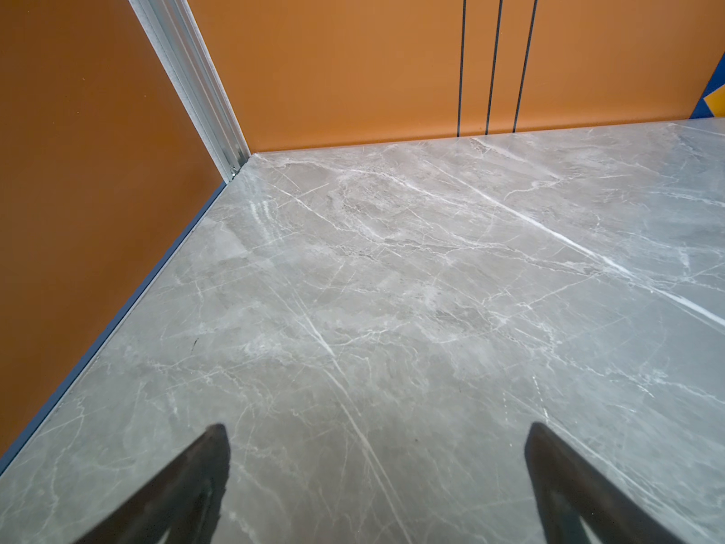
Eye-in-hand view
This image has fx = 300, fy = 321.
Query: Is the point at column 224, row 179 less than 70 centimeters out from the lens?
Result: Yep
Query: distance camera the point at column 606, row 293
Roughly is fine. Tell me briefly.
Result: 20 centimeters or so.
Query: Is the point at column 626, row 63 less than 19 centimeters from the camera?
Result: Nope
